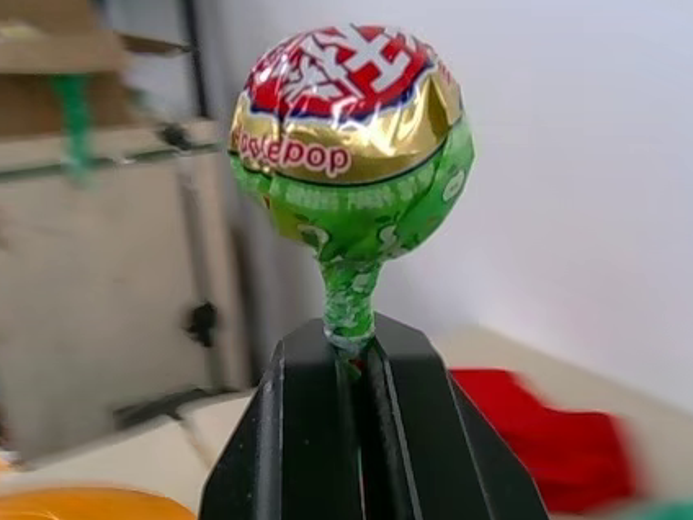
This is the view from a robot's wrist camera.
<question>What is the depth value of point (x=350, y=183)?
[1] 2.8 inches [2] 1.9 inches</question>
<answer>1</answer>
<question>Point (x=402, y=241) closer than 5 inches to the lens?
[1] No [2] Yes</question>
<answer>2</answer>
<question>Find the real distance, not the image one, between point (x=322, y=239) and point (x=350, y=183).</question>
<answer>0.3 inches</answer>
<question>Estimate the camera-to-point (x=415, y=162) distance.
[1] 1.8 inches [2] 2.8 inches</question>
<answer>2</answer>
